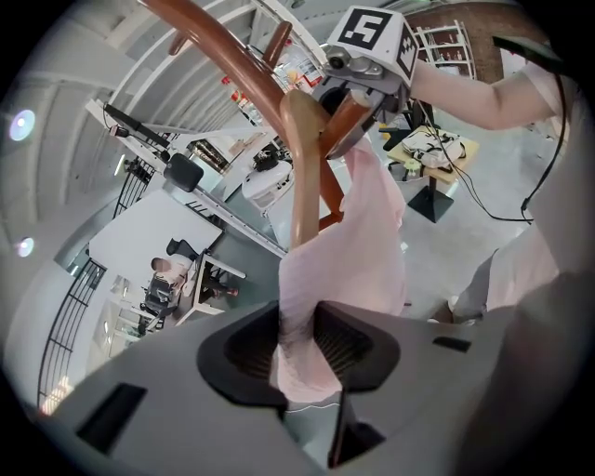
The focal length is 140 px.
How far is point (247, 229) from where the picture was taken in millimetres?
520

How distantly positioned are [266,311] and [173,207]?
4186 mm

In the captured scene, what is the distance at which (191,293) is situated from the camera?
1.249 meters

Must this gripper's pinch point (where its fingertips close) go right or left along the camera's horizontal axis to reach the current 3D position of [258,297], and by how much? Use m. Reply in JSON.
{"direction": "left", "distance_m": 0.568}

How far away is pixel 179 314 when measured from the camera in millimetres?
1248

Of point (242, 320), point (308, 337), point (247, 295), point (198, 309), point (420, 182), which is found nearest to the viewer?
point (242, 320)

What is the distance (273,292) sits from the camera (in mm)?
1876

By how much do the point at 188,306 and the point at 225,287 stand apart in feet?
3.280

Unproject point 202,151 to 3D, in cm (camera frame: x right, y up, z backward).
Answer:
(-39.6, 36.1, -47.1)

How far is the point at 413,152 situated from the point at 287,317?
1369 mm

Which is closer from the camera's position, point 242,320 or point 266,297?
point 242,320

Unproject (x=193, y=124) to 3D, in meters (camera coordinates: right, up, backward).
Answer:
(-0.764, 0.841, -0.734)

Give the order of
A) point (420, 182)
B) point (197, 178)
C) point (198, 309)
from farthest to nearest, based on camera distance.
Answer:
1. point (420, 182)
2. point (198, 309)
3. point (197, 178)

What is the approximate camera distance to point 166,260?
166.7 centimetres

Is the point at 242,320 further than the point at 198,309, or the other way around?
the point at 198,309

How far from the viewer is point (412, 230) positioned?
1.287m

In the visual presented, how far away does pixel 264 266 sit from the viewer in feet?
7.417

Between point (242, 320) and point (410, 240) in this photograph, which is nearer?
point (242, 320)

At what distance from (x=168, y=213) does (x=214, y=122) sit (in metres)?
2.943

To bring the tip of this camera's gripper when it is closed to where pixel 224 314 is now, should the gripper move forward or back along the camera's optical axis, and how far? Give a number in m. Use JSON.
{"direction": "back", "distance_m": 0.043}

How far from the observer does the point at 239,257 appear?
9.328 ft

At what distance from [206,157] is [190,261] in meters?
1.926

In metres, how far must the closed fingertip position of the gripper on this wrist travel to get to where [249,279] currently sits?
2.426

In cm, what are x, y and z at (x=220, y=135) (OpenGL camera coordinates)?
(-21.2, 28.5, -31.4)

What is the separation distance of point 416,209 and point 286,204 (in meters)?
1.534

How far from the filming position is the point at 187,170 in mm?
306

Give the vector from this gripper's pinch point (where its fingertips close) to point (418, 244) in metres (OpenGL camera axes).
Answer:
(1.252, -0.023, -1.065)
